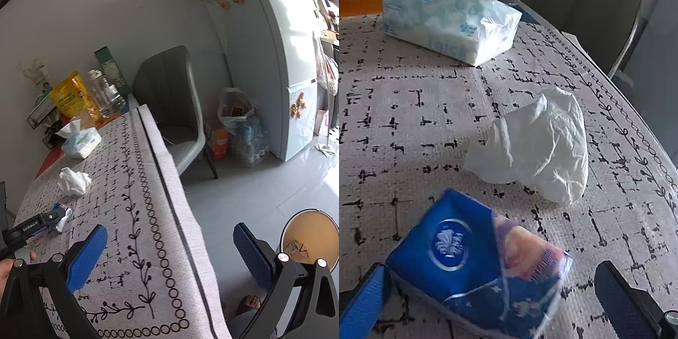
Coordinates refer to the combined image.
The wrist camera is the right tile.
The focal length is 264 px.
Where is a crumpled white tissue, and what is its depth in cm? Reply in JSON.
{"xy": [541, 150], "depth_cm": 13.7}
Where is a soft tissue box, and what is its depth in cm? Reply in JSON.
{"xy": [451, 27], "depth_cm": 22.4}
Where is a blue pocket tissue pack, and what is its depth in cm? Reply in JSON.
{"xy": [481, 266], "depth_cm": 11.1}
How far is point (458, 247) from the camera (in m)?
0.114
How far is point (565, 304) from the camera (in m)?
0.129
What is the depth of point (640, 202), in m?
0.189
